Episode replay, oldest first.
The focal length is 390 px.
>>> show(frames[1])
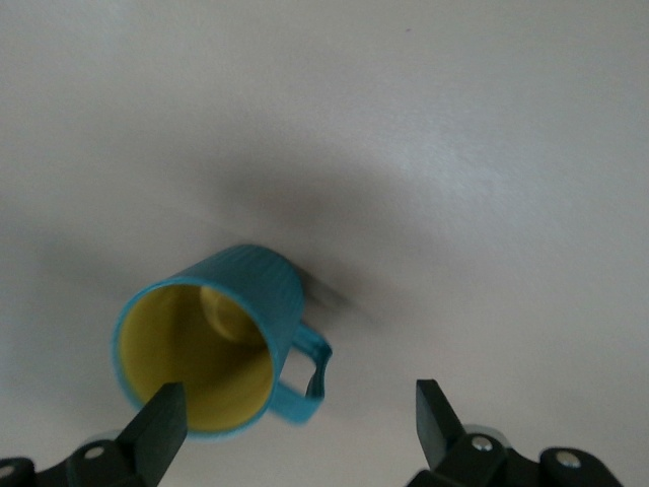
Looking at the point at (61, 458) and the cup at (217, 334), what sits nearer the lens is the cup at (217, 334).
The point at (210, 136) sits 0.261 meters from the camera.
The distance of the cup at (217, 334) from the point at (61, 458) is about 0.192 meters.
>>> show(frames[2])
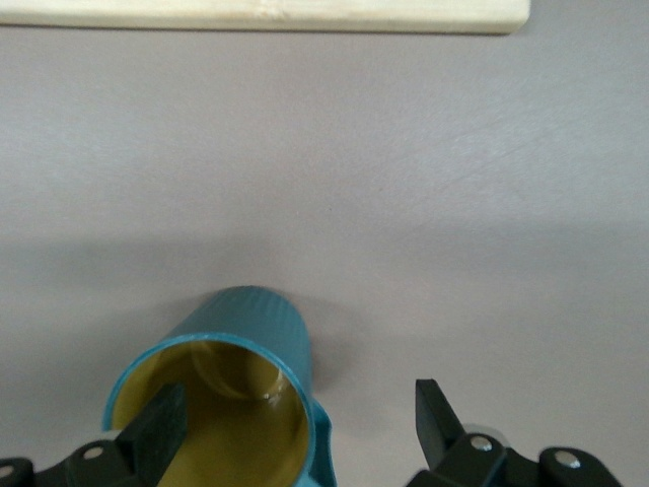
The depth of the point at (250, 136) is 0.230 meters.
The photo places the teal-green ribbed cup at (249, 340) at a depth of 0.152 meters.
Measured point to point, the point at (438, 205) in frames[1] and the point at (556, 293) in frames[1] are 0.097 meters apart.
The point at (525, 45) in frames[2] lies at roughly 0.232 meters from the camera.
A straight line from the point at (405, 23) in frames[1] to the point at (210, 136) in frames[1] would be 0.141 meters long.
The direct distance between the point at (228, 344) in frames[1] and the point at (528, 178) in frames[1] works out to 0.226 meters.
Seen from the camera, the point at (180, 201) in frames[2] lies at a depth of 0.233 meters.
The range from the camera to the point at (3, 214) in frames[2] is 0.231 meters.
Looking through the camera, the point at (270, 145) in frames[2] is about 0.231 meters away.
